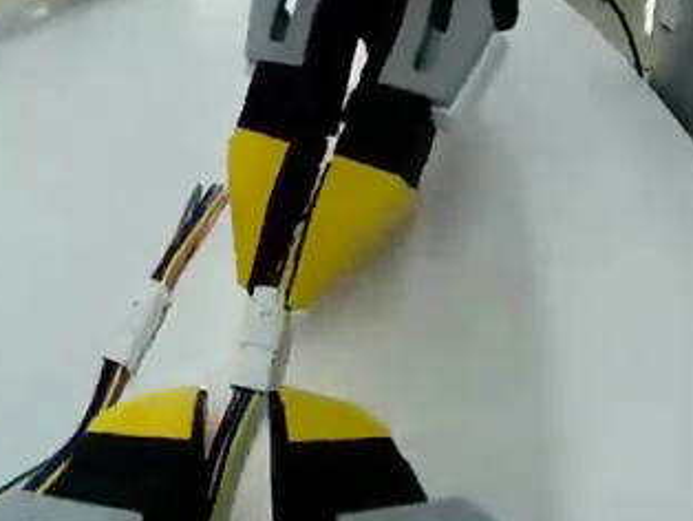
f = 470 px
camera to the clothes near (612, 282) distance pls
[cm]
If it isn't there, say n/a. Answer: n/a
distance from camera to the point at (517, 215), in cm? Answer: 18.4
Find a white JST connector and give the pixel. If it isn't there, say n/a. Answer: (259, 338)
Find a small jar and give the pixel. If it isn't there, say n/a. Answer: n/a
How far is the point at (588, 424) from me, looking through this camera, in cm? Answer: 12.6
